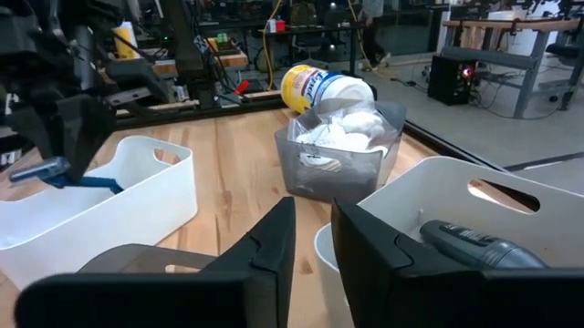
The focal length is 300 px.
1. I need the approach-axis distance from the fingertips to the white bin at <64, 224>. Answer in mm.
About 113 mm.
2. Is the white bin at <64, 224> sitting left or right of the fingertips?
Left.
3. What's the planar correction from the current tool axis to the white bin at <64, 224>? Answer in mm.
197 mm to the left, then 78 mm down.
